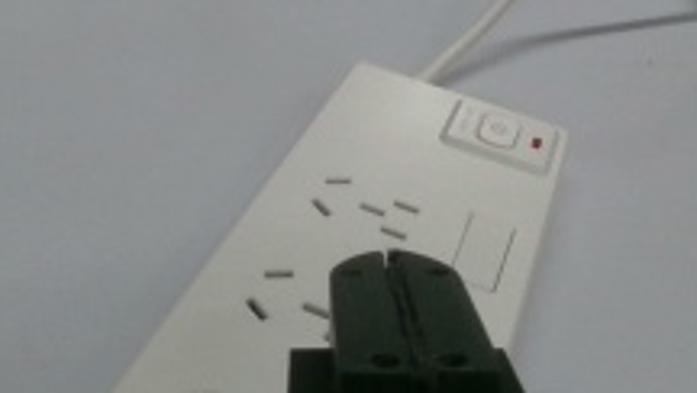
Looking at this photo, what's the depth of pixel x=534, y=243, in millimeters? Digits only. 217
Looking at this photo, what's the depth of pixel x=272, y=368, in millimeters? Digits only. 170
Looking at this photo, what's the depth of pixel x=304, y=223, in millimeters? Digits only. 209
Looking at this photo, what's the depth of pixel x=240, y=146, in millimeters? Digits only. 268
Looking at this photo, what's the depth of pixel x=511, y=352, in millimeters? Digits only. 215
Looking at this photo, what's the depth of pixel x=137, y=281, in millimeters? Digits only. 214
